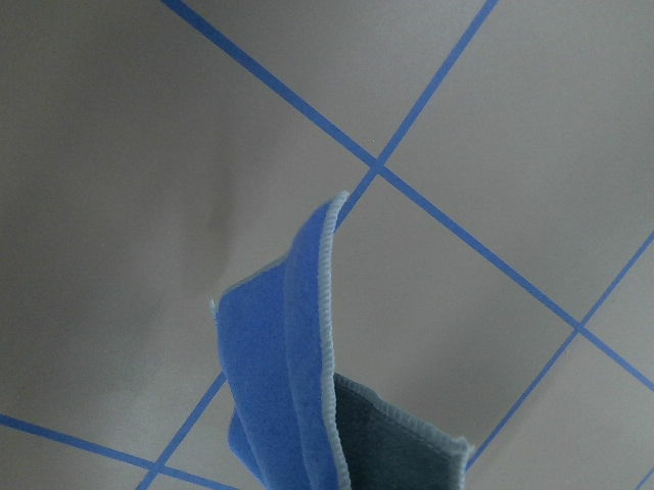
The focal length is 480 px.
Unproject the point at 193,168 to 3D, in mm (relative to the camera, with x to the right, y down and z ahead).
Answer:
(-117, -69, 417)

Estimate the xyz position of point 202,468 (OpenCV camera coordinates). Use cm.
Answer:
(-13.8, 24.4, 52.6)

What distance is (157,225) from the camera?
1.388 feet

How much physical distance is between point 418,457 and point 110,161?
341mm

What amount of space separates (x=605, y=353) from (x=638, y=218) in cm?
20.3

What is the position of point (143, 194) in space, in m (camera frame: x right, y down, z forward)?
(-0.159, -0.046, 0.411)

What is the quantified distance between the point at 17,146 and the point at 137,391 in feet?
0.82

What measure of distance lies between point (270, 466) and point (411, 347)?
371mm

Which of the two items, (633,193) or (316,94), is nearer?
(316,94)

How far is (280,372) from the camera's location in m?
0.22

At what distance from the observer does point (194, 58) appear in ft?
1.27

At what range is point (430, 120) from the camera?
1.555ft

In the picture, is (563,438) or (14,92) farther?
(563,438)

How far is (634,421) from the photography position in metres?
0.77

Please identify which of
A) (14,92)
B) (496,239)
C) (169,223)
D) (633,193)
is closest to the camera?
(14,92)

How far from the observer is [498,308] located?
0.59 meters

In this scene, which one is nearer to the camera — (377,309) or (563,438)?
(377,309)

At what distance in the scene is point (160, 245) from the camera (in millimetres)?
430

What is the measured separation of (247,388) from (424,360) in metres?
0.38

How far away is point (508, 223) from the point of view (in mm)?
548

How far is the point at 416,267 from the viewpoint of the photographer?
52.8 cm

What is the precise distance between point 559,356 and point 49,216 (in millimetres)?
633

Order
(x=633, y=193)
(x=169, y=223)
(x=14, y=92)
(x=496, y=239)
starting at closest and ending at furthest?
(x=14, y=92) → (x=169, y=223) → (x=496, y=239) → (x=633, y=193)
